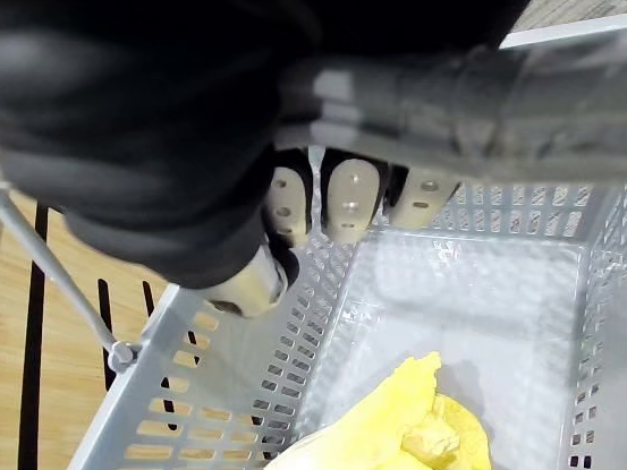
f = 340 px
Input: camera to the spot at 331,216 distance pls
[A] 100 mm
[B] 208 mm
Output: A
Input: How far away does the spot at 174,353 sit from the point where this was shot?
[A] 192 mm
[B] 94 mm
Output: A
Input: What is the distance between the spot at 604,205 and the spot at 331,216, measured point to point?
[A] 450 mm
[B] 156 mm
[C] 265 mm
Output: C
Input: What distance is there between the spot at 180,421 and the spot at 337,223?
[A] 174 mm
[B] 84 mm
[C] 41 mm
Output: A
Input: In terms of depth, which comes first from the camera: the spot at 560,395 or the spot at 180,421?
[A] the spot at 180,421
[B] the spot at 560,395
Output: A
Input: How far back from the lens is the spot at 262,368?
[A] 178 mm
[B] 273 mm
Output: B
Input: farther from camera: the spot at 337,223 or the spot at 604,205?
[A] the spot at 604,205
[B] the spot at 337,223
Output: A
